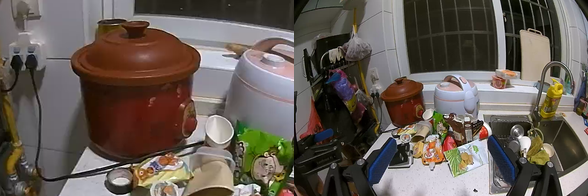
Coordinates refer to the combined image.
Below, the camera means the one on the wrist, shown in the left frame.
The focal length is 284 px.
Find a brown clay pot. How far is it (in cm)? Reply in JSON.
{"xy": [136, 92], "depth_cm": 43.7}
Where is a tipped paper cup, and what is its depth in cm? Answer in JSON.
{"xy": [209, 186], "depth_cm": 40.2}
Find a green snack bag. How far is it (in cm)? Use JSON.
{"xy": [262, 161], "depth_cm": 41.8}
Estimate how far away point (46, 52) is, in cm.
65.2
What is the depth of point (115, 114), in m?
0.46
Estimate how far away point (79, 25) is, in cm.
61.1
